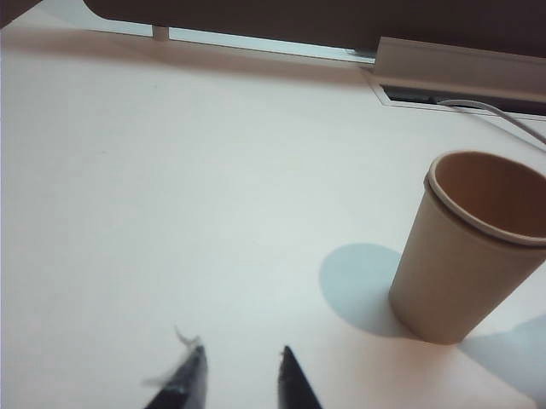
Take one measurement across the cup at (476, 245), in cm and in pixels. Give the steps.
True size: about 11.4 cm
Edge pixels: (445, 344), (504, 158)
Apparent size = sqrt((504 - 445)^2 + (344 - 158)^2) = 195 px
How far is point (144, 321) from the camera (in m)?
0.220
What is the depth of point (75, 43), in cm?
51.9
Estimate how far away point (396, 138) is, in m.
0.443
